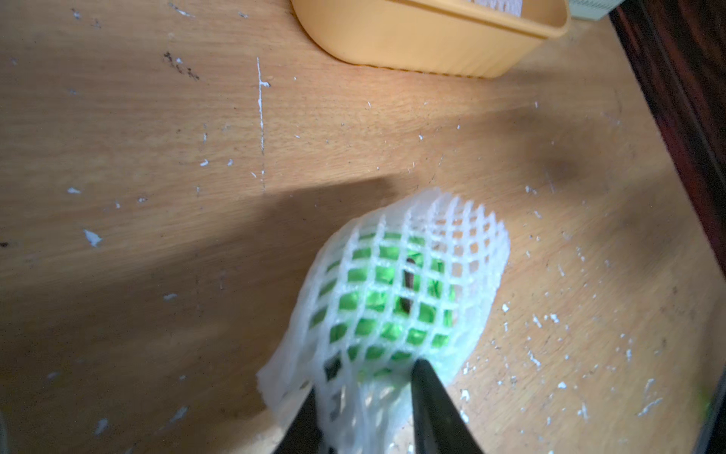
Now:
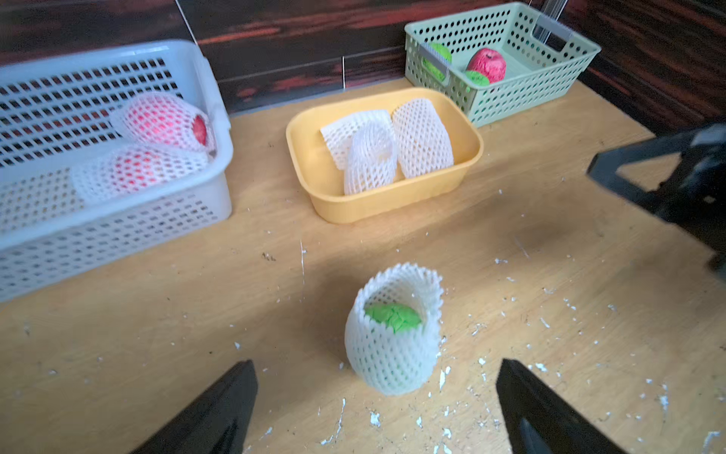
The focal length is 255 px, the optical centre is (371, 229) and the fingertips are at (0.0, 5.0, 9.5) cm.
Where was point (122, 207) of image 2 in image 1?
out of view
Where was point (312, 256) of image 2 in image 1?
[280, 98]
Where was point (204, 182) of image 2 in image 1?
out of view
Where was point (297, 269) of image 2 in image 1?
[247, 113]
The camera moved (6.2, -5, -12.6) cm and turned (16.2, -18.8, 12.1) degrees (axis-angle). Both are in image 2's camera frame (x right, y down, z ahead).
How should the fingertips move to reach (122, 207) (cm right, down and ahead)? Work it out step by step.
In image 1: out of view, so can't triangulate
Estimated depth ~ 21.2 cm
Right of the camera = (x - centre x) * depth / focal length = (122 - 371) * 21.2 / 255 = -20.7 cm
Down from the camera = (y - centre y) * depth / focal length = (207 - 229) * 21.2 / 255 = -1.8 cm
From the fingertips = (right, down, depth) - fingertips = (-20.7, -1.8, 21.2) - (0.0, 5.0, 9.5) = (-20.7, -6.8, 11.7) cm
Between the fingers? no
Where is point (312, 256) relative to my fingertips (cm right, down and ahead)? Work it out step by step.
In image 1: (280, 98)
Lens distortion: small, but non-square pixels can throw off triangulation
Estimated depth ~ 31.0 cm
Right of the camera ~ -7.2 cm
Down from the camera ~ 3.0 cm
From the fingertips = (right, down, depth) - fingertips = (-7.2, 3.0, 31.0) - (0.0, 5.0, 9.5) = (-7.2, -2.0, 21.5) cm
Between the fingers? no
